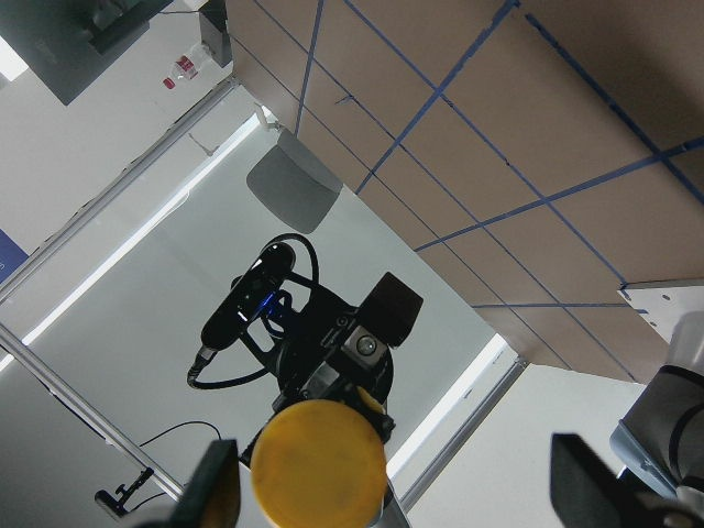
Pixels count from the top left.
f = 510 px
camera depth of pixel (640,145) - 23 inches
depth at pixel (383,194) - 52 inches
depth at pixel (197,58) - 58 inches
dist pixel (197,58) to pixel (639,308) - 51 inches
